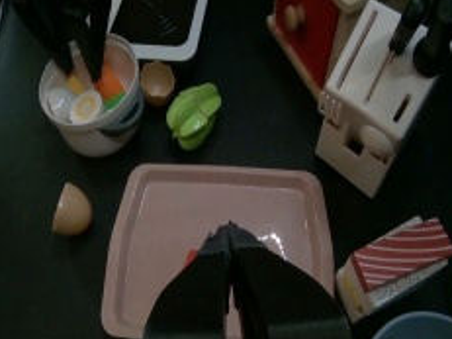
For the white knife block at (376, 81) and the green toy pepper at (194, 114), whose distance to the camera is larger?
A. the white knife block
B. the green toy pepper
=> B
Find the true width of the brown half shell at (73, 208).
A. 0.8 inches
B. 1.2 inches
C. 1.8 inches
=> B
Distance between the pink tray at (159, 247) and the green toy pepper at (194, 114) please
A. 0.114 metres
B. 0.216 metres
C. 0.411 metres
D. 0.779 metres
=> A
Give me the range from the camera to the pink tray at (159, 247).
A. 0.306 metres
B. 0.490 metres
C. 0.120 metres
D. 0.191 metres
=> A
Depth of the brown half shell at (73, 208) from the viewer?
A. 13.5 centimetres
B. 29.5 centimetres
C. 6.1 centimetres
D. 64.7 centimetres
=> B
